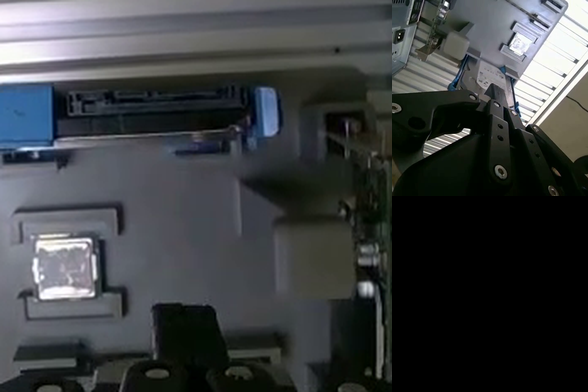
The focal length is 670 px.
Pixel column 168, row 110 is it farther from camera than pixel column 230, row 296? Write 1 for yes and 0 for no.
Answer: 0
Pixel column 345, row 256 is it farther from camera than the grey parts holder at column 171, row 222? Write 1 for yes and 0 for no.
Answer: 0
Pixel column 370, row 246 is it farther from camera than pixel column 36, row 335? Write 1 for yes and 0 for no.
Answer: 0
